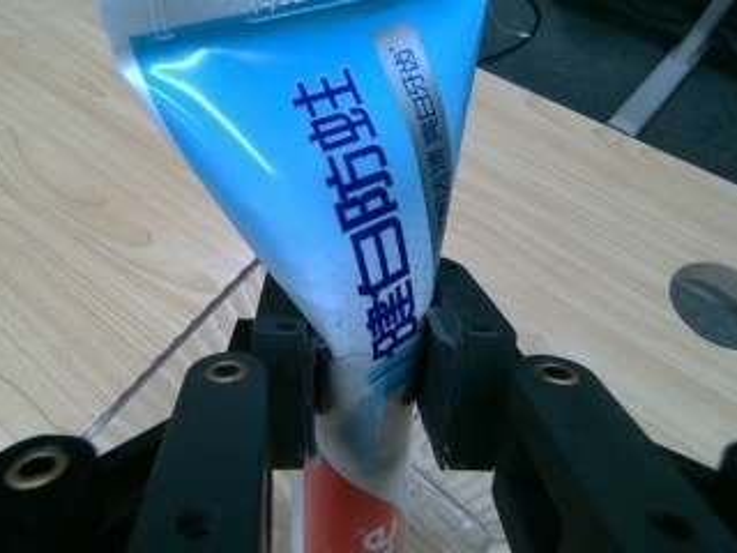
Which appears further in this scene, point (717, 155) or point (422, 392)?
point (717, 155)

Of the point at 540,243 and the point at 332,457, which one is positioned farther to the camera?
the point at 540,243

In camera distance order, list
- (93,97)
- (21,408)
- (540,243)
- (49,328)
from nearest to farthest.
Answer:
(21,408) → (49,328) → (540,243) → (93,97)

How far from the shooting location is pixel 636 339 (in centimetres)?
25.6

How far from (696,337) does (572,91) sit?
1.25 meters

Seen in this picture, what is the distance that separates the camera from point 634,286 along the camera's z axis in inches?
10.67

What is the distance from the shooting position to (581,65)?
4.554 ft

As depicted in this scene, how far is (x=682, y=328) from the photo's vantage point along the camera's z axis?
261 mm

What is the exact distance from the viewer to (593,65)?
1390 millimetres

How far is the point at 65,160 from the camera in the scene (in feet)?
0.95

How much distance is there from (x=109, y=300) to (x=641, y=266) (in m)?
0.28

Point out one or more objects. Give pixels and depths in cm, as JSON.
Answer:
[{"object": "toothpaste tube", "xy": [342, 197], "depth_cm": 7.7}]

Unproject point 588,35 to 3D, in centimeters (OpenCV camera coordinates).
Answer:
(61.2, -67.5, 145.8)

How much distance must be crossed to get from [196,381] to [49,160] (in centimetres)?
29.3

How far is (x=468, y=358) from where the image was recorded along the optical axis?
7.8cm

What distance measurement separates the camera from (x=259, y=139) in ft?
0.24

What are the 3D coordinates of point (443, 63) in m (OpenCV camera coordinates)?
(0.012, -0.034, 0.080)

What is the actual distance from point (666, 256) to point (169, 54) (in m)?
0.28
